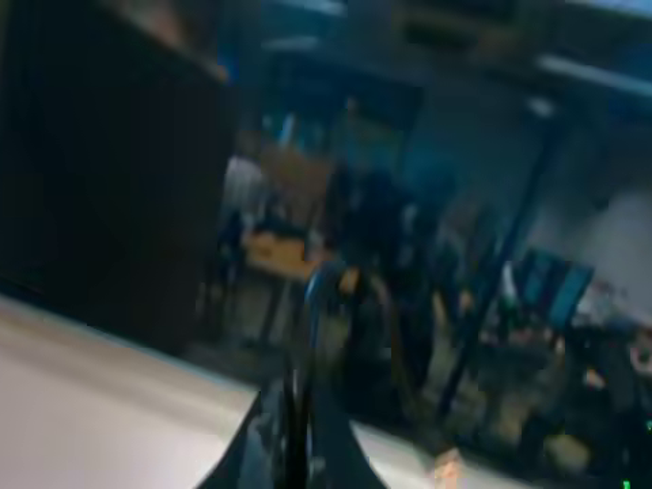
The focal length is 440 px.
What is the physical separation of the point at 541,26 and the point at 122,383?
2033mm

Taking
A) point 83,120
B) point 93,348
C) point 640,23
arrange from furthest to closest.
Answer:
point 640,23 → point 83,120 → point 93,348

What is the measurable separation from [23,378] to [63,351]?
0.050m

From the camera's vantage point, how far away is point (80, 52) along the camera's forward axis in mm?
597

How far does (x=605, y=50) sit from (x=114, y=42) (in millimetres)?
1965

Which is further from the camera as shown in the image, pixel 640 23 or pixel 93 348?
pixel 640 23

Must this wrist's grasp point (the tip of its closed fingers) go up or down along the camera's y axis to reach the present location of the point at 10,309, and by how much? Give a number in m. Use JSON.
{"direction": "down", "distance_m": 0.053}

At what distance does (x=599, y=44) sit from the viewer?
1.845 meters

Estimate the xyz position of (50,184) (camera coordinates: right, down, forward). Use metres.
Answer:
(-0.377, -0.083, 0.584)

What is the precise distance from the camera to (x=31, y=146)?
571 millimetres

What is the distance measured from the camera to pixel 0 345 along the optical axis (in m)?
0.500

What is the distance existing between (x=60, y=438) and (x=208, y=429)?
0.162 meters

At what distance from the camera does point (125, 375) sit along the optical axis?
21.05 inches

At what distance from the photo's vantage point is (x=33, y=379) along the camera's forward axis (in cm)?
49.1

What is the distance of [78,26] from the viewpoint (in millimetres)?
595

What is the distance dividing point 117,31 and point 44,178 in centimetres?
23.8

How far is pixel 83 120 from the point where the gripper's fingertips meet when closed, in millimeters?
639

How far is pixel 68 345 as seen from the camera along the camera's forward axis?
0.539 m

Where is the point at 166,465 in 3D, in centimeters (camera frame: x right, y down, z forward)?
(-17.9, 24.7, 48.3)

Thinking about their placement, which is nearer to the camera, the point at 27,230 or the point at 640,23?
the point at 27,230

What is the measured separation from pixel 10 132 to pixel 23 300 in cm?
22.8

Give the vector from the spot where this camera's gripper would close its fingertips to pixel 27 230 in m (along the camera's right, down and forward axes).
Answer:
(-0.403, -0.054, 0.487)

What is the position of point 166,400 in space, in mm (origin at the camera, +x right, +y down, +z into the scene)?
(-195, 190, 527)

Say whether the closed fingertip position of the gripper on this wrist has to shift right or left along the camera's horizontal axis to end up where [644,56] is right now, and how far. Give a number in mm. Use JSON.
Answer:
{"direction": "right", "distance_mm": 1303}

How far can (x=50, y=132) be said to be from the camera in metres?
0.580

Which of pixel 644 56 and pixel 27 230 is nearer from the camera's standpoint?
pixel 27 230

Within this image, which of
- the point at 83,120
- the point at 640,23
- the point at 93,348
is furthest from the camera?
the point at 640,23
